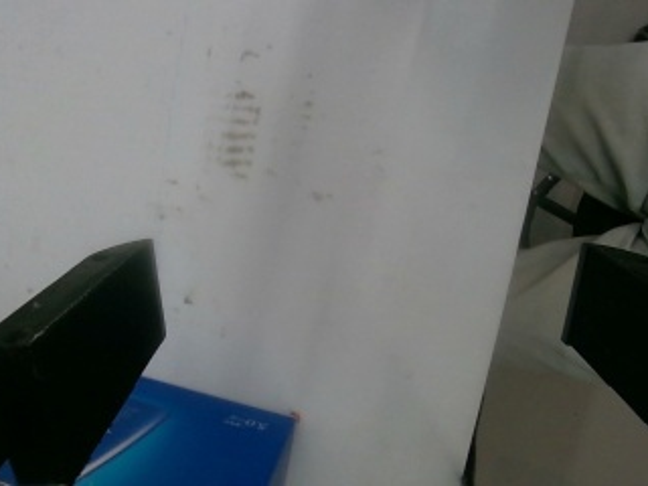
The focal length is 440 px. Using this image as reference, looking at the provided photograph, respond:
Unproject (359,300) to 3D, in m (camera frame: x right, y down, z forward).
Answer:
(0.029, 0.047, 0.361)

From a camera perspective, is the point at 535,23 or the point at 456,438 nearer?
the point at 535,23

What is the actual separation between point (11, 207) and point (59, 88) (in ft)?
0.389

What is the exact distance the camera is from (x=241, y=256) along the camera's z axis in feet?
1.218

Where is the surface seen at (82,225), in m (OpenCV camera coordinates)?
(-0.217, -0.015, 0.390)

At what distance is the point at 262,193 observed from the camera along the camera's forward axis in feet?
1.200

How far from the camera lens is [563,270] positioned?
1.541ft

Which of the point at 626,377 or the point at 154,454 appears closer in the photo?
the point at 626,377

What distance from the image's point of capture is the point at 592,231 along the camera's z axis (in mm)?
554

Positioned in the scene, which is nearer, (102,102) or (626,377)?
(626,377)

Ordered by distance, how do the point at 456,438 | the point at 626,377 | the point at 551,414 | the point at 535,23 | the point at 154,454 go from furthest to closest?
1. the point at 551,414
2. the point at 456,438
3. the point at 535,23
4. the point at 154,454
5. the point at 626,377

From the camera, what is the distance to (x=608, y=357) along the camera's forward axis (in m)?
0.084

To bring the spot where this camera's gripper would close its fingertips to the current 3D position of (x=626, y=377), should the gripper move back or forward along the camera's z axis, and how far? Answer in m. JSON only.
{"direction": "back", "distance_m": 0.033}

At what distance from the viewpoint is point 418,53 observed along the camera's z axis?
0.344m

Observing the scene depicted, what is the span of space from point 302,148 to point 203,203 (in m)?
0.096

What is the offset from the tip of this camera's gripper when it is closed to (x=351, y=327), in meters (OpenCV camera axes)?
(0.014, 0.062, 0.250)

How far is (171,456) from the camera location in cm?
29.5

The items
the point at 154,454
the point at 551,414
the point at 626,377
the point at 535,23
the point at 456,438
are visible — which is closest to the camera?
the point at 626,377

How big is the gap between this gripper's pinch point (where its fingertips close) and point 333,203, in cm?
24.8

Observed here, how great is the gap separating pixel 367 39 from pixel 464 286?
211 millimetres

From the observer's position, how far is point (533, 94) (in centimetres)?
33.5

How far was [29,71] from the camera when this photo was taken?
0.387 metres

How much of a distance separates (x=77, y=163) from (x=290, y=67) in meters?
0.206

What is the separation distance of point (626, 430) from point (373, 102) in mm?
1000

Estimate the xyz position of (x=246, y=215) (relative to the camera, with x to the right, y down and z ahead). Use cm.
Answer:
(-6.6, -2.3, 36.9)

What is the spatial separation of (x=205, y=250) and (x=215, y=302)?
46mm

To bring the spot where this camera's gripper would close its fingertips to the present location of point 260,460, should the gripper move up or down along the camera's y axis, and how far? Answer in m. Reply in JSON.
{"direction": "down", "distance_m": 0.146}
